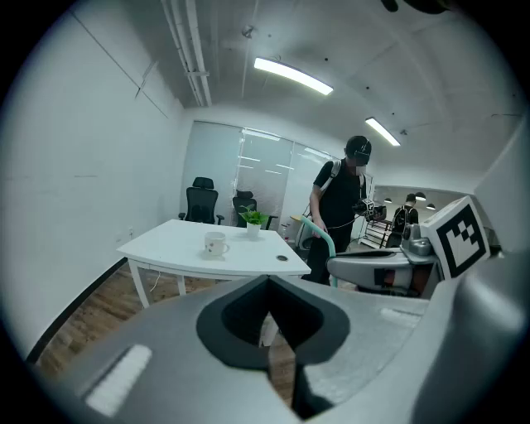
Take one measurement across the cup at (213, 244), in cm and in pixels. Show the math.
Real size ≈ 9.2 cm
Endpoints: (204, 244), (225, 244)
Apparent size = 225 − 204 = 21 px
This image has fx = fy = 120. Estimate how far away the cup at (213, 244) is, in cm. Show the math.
Distance = focal length × real size / apparent size = 120 × 9.2 / 21 = 52.6 cm
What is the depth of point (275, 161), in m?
2.49
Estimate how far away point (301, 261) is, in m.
0.63
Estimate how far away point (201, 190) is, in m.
1.89
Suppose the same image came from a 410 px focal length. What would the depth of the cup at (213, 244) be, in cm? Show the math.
Distance = focal length × real size / apparent size = 410 × 9.2 / 21 = 179.6 cm
